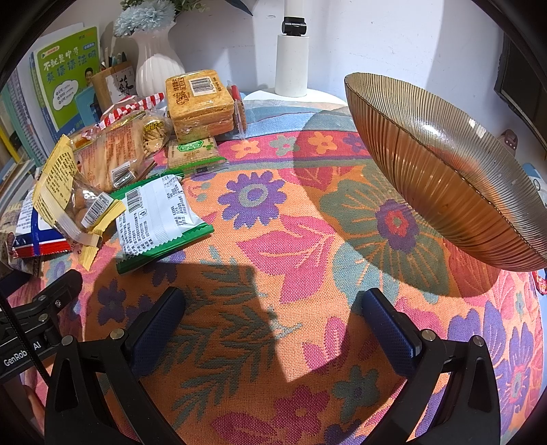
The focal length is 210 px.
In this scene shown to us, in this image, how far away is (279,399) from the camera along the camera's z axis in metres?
0.08

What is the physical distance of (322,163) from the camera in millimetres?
174

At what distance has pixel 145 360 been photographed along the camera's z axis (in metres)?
0.06

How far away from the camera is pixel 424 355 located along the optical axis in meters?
0.05

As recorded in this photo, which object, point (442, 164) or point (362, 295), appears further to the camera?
point (362, 295)

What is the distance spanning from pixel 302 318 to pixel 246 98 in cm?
28.7

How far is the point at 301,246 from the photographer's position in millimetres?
126

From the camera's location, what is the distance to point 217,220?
13.6 cm

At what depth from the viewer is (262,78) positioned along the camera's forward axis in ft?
1.01

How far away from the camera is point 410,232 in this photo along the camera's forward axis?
0.13 metres

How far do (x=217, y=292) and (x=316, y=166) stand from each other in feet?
0.42

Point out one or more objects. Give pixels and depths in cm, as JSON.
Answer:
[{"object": "amber ribbed bowl", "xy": [444, 178], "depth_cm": 6.3}]

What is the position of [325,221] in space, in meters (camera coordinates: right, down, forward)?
(0.036, -0.006, 0.138)

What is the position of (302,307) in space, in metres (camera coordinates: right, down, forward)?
(0.016, 0.041, 0.105)

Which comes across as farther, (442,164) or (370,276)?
(370,276)

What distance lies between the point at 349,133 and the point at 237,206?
0.485 feet

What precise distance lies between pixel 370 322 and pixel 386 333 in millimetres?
17

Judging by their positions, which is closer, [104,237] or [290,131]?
[104,237]
